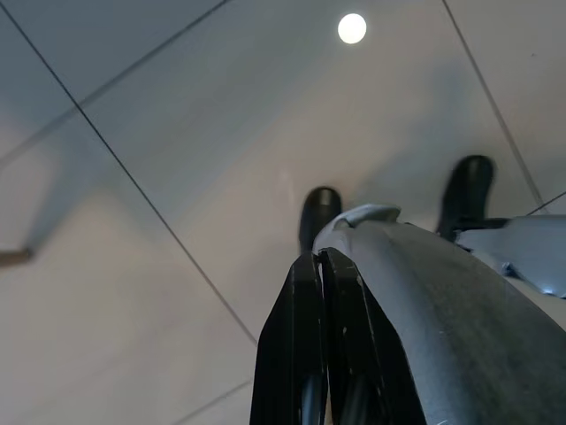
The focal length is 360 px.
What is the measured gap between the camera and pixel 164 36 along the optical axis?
1.894 feet

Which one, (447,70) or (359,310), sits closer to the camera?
(359,310)

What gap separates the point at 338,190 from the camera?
2.081ft

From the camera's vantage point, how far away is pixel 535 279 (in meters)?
0.379

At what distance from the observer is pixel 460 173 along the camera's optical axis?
2.044ft

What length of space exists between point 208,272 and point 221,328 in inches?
4.52

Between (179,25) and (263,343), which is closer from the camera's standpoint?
(263,343)

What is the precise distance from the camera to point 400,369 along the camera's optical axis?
0.067 meters

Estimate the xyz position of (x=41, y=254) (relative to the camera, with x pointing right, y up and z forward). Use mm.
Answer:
(-445, -82, 623)

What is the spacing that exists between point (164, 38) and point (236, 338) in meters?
0.543

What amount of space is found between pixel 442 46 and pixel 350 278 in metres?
0.637

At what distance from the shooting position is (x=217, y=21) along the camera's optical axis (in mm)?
579

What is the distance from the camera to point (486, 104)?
0.623 meters

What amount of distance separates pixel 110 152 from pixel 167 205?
0.430 feet

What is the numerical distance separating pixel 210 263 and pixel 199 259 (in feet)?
0.066

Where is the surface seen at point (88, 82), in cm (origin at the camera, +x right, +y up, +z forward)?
(-33.5, 20.7, 58.2)

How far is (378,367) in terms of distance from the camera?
0.066 metres

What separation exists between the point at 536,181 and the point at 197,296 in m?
0.659

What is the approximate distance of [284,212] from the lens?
63.8 centimetres

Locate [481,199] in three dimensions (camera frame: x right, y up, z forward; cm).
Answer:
(32.8, 1.5, 61.6)
